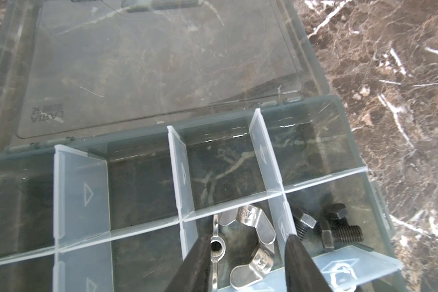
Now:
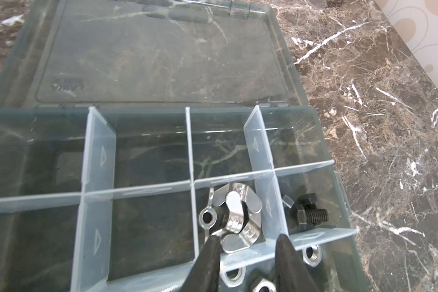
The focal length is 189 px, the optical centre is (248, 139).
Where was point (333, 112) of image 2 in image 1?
[366, 91]
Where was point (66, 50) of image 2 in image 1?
[48, 71]
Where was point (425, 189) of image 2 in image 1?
out of view
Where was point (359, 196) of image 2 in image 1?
[405, 198]
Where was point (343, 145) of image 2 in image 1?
[380, 133]
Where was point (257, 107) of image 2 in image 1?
[258, 111]
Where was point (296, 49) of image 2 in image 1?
[312, 15]
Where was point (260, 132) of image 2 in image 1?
[264, 142]
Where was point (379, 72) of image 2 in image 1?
[430, 24]
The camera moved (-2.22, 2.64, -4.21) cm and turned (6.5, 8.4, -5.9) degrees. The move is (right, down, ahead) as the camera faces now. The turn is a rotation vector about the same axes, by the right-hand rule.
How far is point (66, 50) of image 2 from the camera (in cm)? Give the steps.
Match in image 1: (48, 71)
Lens distortion: small, but non-square pixels can throw off triangulation
Estimated depth ≈ 21.4 cm
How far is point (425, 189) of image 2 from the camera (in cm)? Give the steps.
Match in image 1: out of view, so can't triangulate
Estimated depth ≈ 30.1 cm
